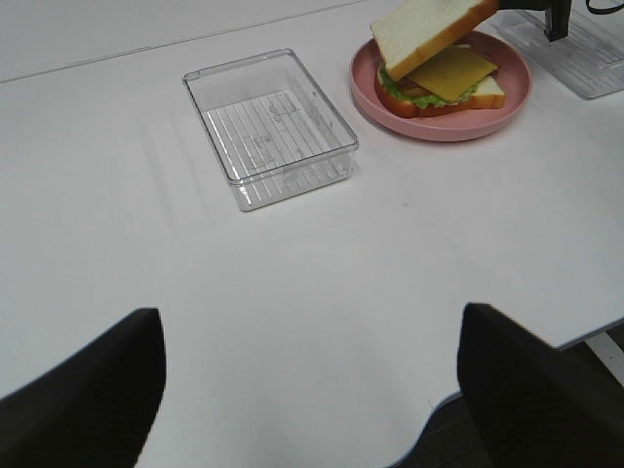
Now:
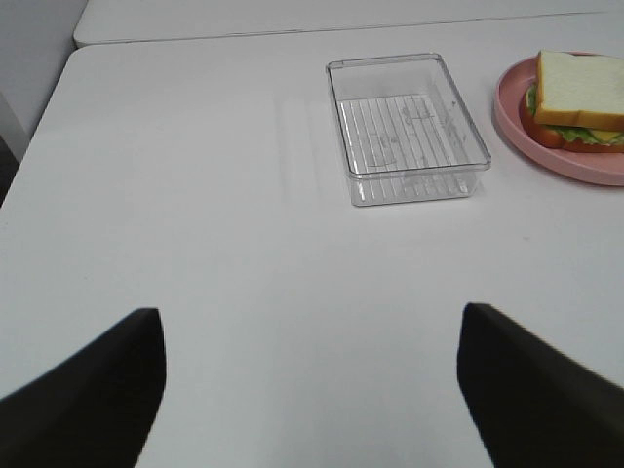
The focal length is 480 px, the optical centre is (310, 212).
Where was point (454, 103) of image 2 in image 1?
[315, 93]
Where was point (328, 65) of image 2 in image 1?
[184, 78]
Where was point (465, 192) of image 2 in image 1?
[343, 174]
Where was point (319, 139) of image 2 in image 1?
[193, 154]
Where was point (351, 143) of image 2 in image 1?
[226, 151]
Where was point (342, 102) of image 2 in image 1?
[209, 112]
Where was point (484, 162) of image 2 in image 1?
[352, 142]
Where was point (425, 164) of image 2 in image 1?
[301, 156]
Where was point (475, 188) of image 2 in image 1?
[351, 169]
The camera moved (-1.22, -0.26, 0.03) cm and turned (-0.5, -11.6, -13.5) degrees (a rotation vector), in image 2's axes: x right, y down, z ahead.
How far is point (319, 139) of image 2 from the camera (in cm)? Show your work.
In image 1: (193, 154)
Lens distortion: small
Corrected for the turn = (193, 154) rotated by (0.5, 11.6, 13.5) degrees = (308, 137)
Parallax in x = 308 - 319 = -11 px
Pixels from centre = 308 - 310 = -2 px
Depth = (focal length * move right - pixels from centre * move ahead) / parallax = (480 * (-1.22) - (-2) * 0.03) / (-11) = (-585.6 - (-0.06)) / (-11) = -585.54 / (-11) = 53.2 cm
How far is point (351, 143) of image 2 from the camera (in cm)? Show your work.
In image 1: (226, 151)
Lens distortion: small
Corrected for the turn = (226, 151) rotated by (0.5, 11.6, 13.5) degrees = (340, 141)
Parallax in x = 340 - 351 = -11 px
Pixels from centre = 340 - 310 = 30 px
Depth = (focal length * move right - pixels from centre * move ahead) / parallax = (480 * (-1.22) - 30 * 0.03) / (-11) = (-585.6 - 0.9) / (-11) = -586.5 / (-11) = 53.3 cm
